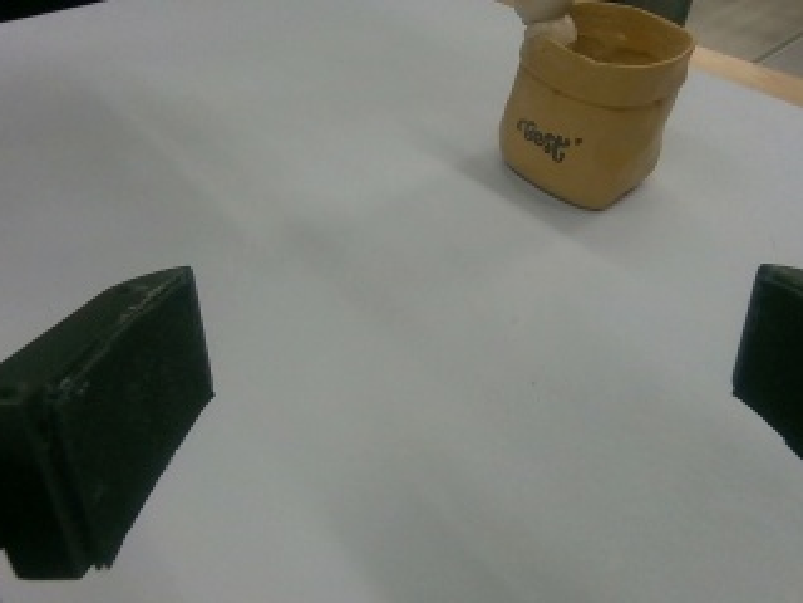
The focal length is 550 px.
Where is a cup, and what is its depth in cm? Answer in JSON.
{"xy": [593, 119], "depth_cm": 25.0}
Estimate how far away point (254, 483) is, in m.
0.182
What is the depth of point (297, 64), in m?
0.413
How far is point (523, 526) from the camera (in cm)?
17.2
